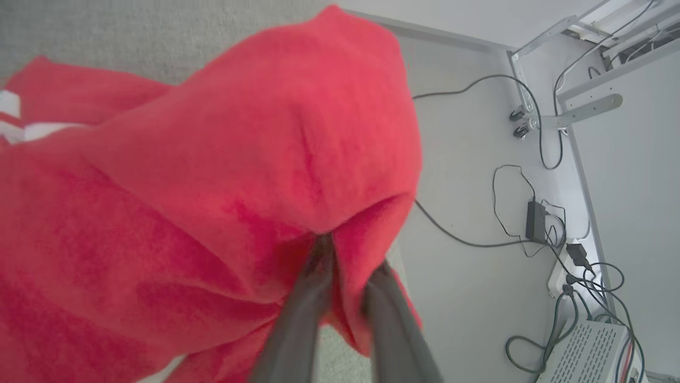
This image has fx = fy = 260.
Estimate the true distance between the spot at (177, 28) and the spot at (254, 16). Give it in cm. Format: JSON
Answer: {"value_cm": 7.2}
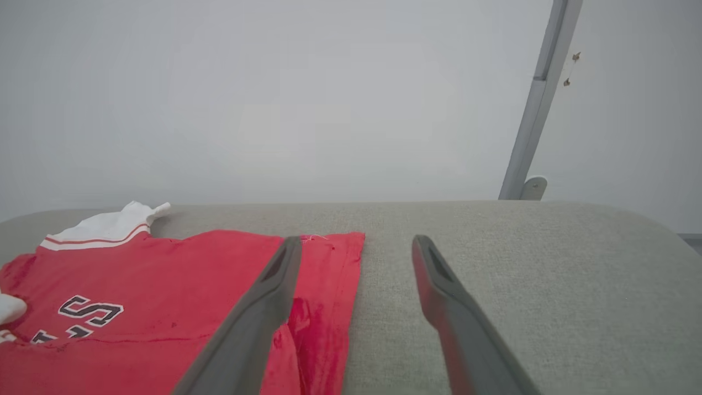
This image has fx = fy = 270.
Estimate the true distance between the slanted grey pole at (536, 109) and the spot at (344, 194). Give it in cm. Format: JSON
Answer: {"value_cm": 37.4}
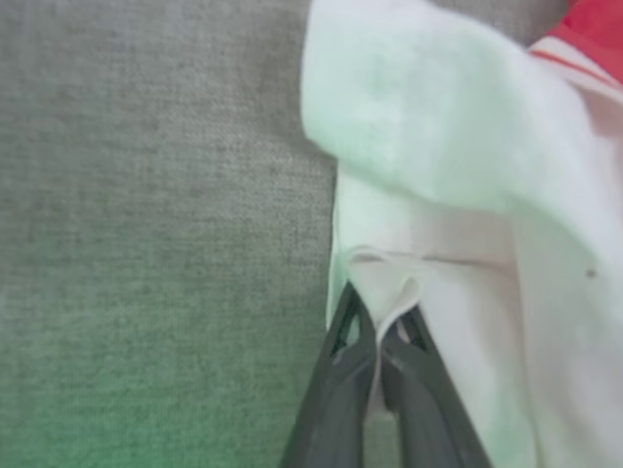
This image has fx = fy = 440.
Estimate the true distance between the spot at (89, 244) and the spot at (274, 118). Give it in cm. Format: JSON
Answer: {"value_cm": 4.5}
